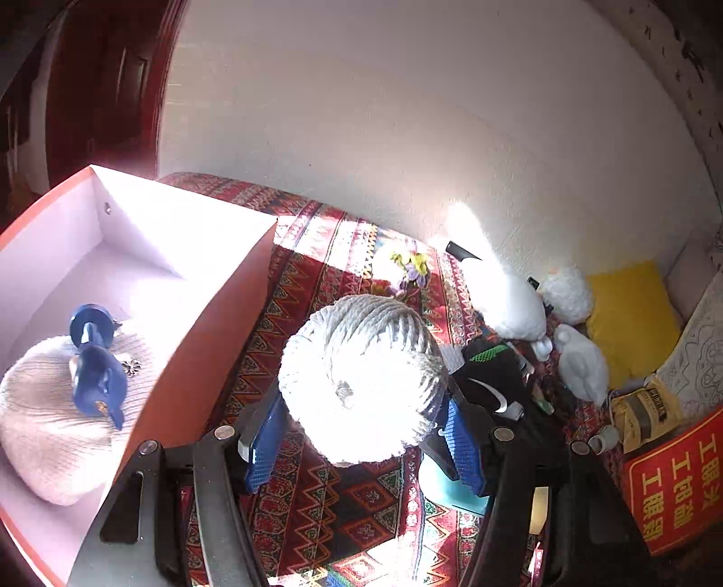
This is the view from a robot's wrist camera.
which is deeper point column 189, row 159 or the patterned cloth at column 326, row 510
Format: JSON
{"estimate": "point column 189, row 159"}
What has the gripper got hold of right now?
A ball of whitish yarn
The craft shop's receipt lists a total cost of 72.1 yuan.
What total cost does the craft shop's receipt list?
72.1 yuan
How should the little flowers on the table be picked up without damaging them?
Grip them lightly by the stems so the petals don't get crushed.
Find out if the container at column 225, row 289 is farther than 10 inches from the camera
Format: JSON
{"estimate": false}
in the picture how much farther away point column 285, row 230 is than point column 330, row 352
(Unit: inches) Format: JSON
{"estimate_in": 13.5}
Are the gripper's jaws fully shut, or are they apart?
Apart, partly open
